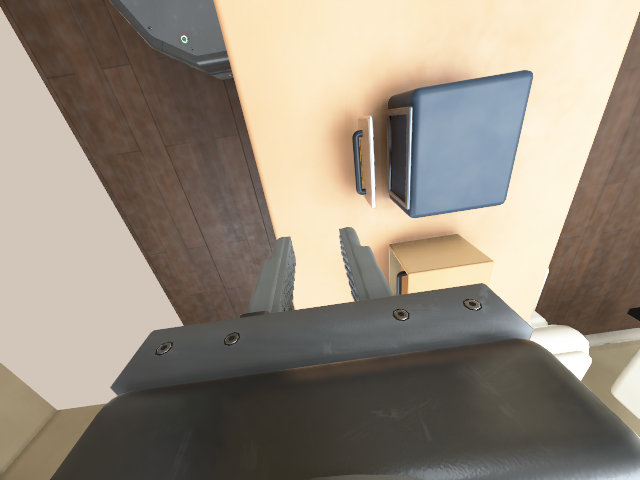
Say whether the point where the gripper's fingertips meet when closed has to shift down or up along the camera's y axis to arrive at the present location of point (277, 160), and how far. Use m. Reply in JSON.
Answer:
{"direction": "up", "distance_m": 0.117}

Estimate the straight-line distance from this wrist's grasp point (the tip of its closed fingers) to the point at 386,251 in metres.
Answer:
0.276

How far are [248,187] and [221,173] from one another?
13.3 cm

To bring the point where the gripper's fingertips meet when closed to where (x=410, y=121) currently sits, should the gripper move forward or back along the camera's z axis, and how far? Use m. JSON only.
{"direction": "forward", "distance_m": 0.075}

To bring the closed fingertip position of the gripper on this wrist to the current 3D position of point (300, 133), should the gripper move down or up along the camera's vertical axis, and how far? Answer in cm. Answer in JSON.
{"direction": "up", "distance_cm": 14.9}

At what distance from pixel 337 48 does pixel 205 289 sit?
4.610 feet

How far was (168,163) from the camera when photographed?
1.060 metres

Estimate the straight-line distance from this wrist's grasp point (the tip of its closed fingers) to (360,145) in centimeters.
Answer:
19.1

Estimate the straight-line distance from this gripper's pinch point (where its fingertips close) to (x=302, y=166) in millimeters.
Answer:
209

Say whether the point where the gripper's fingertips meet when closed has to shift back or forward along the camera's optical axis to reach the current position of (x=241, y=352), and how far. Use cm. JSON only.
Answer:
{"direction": "back", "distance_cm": 9.9}

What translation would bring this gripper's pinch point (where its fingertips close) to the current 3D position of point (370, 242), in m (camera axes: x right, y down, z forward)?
(0.089, 0.001, 0.239)

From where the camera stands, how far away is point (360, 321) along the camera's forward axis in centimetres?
6.9

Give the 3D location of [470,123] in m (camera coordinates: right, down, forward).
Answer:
(0.155, -0.120, 0.242)

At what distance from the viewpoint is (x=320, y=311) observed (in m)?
0.074

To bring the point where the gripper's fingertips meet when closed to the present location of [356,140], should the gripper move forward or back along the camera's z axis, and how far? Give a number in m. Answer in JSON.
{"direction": "forward", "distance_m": 0.111}

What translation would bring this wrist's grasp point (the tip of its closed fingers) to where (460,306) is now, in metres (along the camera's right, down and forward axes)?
(0.043, 0.016, -0.096)

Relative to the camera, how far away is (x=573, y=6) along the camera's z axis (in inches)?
10.77

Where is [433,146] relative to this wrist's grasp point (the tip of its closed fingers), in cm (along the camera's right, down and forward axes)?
(12.4, -10.3, 8.7)

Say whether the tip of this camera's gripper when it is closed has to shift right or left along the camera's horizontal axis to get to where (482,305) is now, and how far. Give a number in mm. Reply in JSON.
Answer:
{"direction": "right", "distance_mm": 49}

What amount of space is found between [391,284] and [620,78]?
147.9 centimetres
